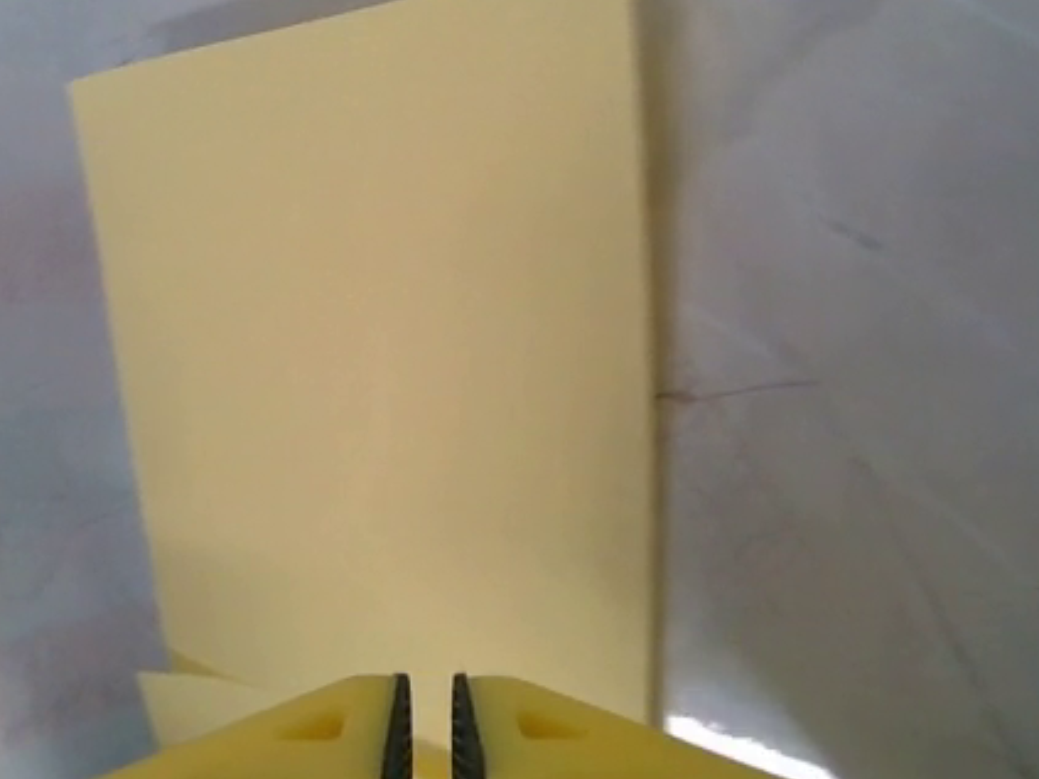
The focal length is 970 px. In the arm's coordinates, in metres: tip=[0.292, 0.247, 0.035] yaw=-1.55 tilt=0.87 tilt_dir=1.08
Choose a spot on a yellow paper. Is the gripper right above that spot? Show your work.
Yellow paper: pixel (369, 219)
Spot straight below the gripper: (592, 652)
Error right in the image ~ -0.033 m
Error up in the image ~ 0.051 m
Image right, in the arm's axes = (cos(yaw), sin(yaw)) = (cos(-1.55), sin(-1.55)) = (0.021, -1.000)
Image up, in the arm's axes = (-sin(yaw), cos(yaw)) = (1.000, 0.021)
Move = error right * image right + error up * image up = -0.033 * (0.021, -1.000) + 0.051 * (1.000, 0.021) = (0.050, 0.034) m
Target = tip + move = (0.292, 0.247) + (0.050, 0.034) = (0.342, 0.281) m
Distance to move = sqrt(0.050**2 + 0.034**2) = 0.060 m
Lined up (within 0.02 m)? 0.060 >= 0.02, so no
